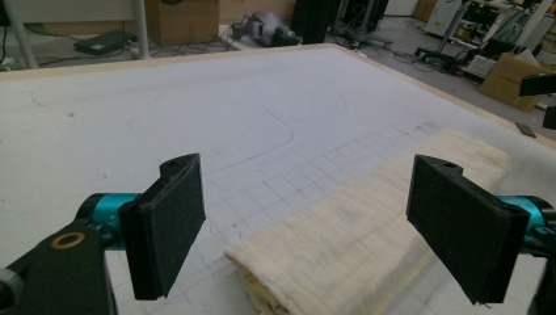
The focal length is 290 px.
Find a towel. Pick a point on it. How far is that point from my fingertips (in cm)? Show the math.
Where the fingertips would meet: pixel (302, 176), depth: about 11.4 cm
Towel: pixel (331, 261), depth: about 16.3 cm
Forward = object depth - fingertip depth = 16.3 - 11.4 = 4.9 cm
Right of the fingertips: about 2.1 cm
Down from the fingertips: about 5.2 cm
Total distance = sqrt(forward^2 + right^2 + down^2) = sqrt(4.9^2 + 2.1^2 + 5.2^2) = 7.4 cm
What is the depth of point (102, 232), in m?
0.07
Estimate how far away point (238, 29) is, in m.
2.52
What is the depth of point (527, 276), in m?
0.22
